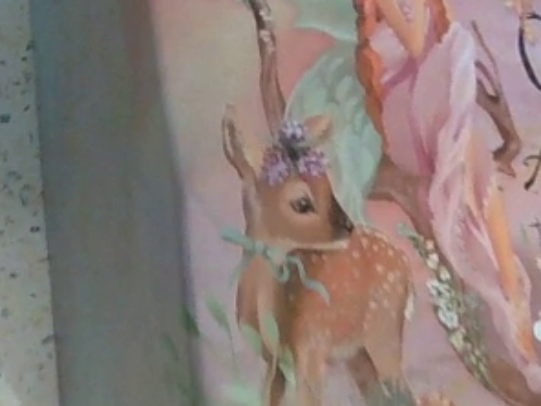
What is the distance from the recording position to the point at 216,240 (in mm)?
137

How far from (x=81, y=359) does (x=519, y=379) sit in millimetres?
108

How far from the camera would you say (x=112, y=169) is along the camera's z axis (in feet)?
0.525

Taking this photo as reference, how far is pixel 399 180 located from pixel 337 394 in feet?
0.169

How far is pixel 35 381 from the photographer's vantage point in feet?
0.650

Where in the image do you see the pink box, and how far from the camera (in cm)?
(424, 150), 17.5 cm

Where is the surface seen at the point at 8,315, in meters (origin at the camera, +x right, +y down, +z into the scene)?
(-0.071, 0.030, 0.197)

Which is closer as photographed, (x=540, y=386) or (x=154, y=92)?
(x=154, y=92)

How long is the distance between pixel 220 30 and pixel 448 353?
0.089 m

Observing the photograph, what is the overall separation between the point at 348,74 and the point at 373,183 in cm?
2.6

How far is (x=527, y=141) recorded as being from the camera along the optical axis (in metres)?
0.201

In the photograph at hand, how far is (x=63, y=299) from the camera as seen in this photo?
0.194 m

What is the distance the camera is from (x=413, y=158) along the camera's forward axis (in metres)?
0.173

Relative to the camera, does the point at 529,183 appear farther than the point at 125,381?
Yes

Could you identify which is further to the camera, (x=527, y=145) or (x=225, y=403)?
(x=527, y=145)

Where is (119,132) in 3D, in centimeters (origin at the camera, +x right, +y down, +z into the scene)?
(-3.3, -1.6, 15.4)

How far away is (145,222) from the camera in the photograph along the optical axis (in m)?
0.145

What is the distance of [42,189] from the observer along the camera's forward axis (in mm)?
209
